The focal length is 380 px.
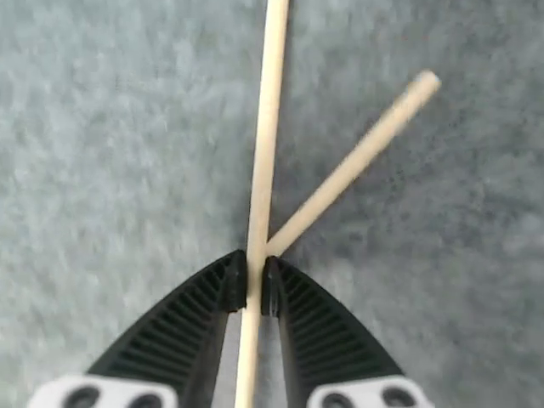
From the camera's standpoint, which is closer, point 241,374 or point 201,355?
point 201,355

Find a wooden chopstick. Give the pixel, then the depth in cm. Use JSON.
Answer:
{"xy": [264, 152], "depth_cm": 13.0}

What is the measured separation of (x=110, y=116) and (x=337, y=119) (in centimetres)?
7.7

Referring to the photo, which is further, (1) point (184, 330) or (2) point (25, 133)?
(2) point (25, 133)

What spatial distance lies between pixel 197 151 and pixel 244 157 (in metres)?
0.02

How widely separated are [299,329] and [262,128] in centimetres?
6.5

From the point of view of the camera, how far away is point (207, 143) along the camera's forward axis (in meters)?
0.13

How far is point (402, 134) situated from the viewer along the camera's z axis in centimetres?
12.4

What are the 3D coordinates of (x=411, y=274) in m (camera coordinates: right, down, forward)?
(0.050, 0.026, 0.135)

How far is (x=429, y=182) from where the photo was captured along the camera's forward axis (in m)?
0.13

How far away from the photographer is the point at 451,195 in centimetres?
12.7

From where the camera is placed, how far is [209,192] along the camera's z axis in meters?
0.13

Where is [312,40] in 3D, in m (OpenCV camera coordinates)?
(0.014, -0.049, 0.120)

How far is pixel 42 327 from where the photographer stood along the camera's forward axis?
159 millimetres

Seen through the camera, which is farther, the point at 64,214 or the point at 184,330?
the point at 64,214

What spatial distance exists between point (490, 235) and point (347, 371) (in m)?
0.07

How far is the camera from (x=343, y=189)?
0.426 feet

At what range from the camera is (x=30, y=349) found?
0.16m
